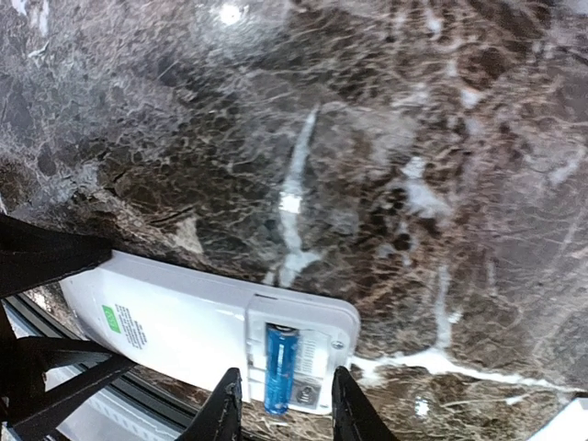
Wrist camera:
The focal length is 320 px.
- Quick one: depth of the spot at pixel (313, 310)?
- 9.8 cm.
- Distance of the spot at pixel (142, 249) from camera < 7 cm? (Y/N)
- N.
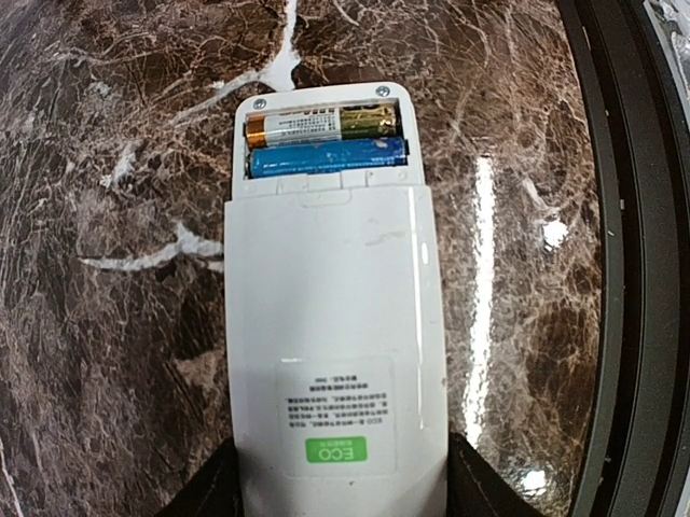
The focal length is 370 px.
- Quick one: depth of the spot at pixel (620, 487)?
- 8.5 cm.
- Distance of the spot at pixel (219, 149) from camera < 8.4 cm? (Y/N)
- N.
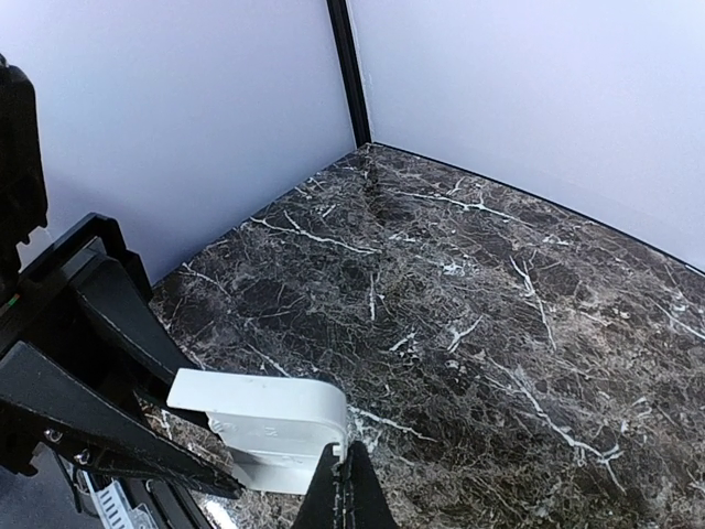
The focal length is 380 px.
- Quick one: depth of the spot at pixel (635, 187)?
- 48.1 cm.
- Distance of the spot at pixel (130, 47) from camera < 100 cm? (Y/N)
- Y.
